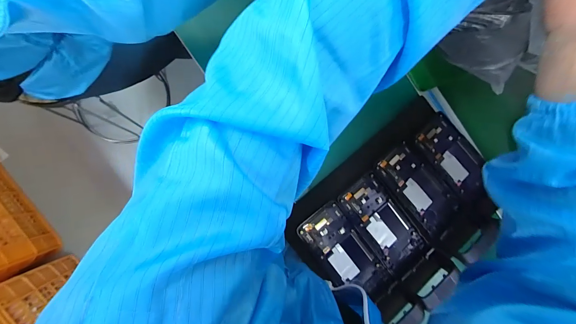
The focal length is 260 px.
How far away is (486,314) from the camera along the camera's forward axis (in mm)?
214

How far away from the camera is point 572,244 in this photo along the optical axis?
181 mm

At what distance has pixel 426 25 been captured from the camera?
0.545 feet

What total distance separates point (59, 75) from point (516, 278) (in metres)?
0.758

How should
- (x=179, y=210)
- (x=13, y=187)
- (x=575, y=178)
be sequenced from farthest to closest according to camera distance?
(x=13, y=187)
(x=575, y=178)
(x=179, y=210)

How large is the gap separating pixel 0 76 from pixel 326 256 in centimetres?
64.2

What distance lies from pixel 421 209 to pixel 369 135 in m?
0.156

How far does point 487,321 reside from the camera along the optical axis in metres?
0.211

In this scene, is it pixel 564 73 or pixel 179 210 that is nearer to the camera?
pixel 179 210

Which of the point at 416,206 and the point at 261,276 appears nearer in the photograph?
the point at 261,276

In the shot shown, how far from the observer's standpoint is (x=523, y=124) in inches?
8.20

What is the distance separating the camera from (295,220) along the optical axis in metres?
0.416

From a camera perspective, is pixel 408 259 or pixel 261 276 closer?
pixel 261 276

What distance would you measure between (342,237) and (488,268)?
8.00 inches

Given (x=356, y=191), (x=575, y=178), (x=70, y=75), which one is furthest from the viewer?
(x=70, y=75)

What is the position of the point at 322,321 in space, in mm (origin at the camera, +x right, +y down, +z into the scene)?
(30, 141, 232)

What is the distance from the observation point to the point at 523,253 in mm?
217

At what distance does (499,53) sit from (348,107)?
10.44 inches

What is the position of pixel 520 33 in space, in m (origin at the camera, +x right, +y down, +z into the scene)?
(0.255, -0.141, 0.289)

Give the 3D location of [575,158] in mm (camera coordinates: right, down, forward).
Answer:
(193, -2, 176)

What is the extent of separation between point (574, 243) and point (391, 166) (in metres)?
0.268

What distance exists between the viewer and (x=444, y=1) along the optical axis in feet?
0.520

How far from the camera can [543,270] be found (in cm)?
20.7
